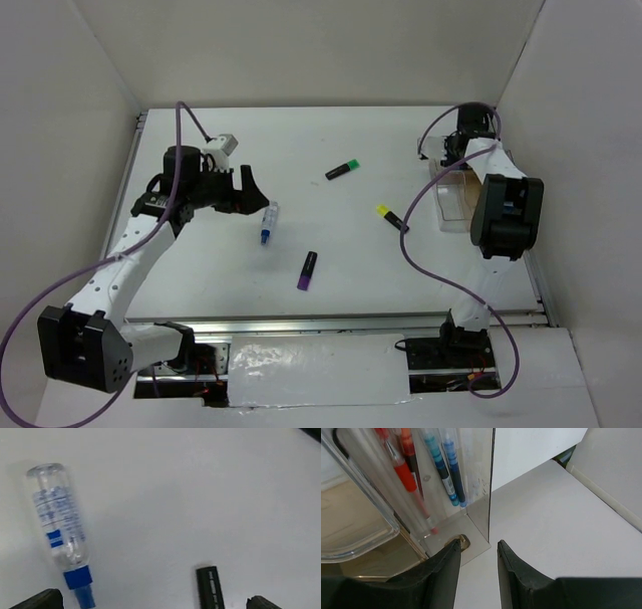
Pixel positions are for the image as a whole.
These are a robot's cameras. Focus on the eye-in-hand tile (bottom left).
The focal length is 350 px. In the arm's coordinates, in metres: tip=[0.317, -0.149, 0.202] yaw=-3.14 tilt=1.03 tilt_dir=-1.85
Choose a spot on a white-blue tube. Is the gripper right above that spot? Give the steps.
White-blue tube: pixel (61, 526)
Spot straight below the gripper: (76, 594)
Offset right in the image ≈ -0.016 m
Offset up in the image ≈ 0.056 m
Image right, in the arm's axes = (cos(yaw), sin(yaw)) = (cos(-3.14), sin(-3.14)) = (-1.000, -0.002)
Image up, in the arm's axes = (-sin(yaw), cos(yaw)) = (0.002, -1.000)
Move = offset right · image right + offset up · image up = -0.016 · (-1.000, -0.002) + 0.056 · (0.002, -1.000) = (0.016, -0.056) m
Goal = tip + move = (0.317, -0.149) + (0.016, -0.056) = (0.333, -0.205) m
Length of the move = √(0.016² + (-0.056)²) = 0.058 m
Lined up (within 0.02 m)? 0.058 ≥ 0.02, so no
